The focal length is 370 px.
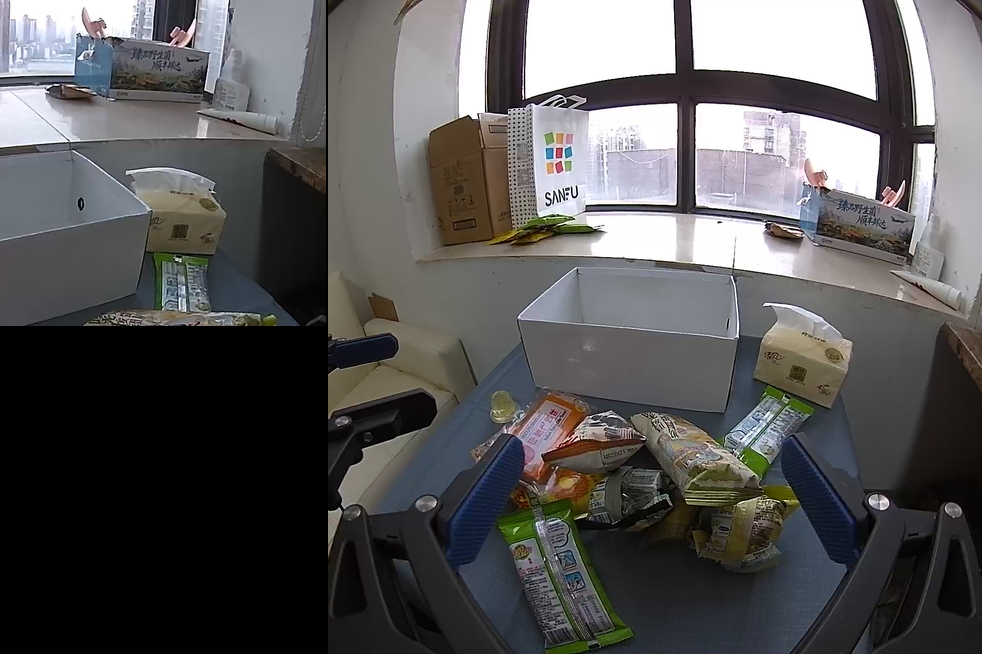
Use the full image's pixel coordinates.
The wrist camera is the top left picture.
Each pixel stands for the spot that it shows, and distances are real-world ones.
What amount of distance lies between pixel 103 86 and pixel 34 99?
182 millimetres

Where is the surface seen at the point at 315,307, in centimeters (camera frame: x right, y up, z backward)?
(60.3, -49.6, -123.5)

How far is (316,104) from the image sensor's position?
0.87 meters

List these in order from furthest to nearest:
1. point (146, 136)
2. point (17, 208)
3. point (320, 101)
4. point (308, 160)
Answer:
point (320, 101), point (308, 160), point (146, 136), point (17, 208)

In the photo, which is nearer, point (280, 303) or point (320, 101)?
point (320, 101)

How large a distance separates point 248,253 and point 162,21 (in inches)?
30.78

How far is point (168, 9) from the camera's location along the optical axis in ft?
3.85

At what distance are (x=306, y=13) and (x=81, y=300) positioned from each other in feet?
2.59

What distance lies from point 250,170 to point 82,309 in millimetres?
535

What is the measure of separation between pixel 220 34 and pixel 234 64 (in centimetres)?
19.0

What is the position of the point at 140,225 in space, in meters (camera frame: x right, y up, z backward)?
(-0.025, -0.068, -0.403)

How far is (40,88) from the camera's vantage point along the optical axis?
964mm

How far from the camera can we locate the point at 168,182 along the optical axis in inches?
21.05

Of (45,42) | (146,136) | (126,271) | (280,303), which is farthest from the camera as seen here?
(280,303)

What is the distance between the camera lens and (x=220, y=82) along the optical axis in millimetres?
976

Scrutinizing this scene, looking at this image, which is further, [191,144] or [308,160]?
[308,160]

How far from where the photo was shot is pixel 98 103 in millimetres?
859

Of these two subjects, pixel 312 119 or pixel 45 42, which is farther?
pixel 45 42

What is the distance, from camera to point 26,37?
1005 mm

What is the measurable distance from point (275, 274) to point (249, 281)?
0.63 meters

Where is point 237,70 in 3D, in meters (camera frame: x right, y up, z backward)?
(0.205, 0.250, -0.958)

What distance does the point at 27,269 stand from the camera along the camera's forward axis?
1.083 feet

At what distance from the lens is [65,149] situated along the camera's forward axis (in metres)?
0.57
